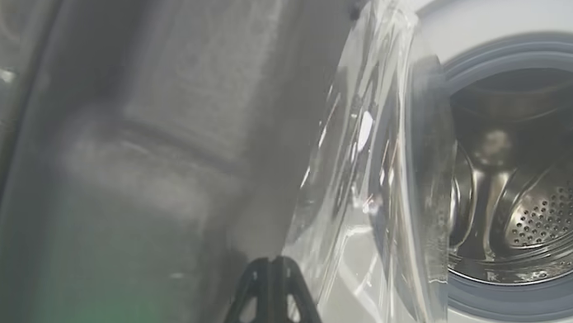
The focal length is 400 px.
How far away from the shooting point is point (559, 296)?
0.49 metres

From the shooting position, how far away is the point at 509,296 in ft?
1.68

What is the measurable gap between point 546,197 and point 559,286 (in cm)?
11.7

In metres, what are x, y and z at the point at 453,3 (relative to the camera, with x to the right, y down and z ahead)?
(0.185, -0.174, 0.479)

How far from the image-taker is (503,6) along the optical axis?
0.46 m

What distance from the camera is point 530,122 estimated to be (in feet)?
1.56

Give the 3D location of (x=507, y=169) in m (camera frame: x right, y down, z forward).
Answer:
(0.274, 0.011, 0.506)

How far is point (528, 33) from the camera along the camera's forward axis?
0.46 meters

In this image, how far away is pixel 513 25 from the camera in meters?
0.46

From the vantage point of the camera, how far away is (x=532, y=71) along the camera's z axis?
18.05 inches

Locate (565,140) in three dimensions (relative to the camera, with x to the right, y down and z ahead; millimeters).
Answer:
(320, -24, 467)

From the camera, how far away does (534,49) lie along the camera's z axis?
1.495 feet

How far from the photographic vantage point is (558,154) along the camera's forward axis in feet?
1.56
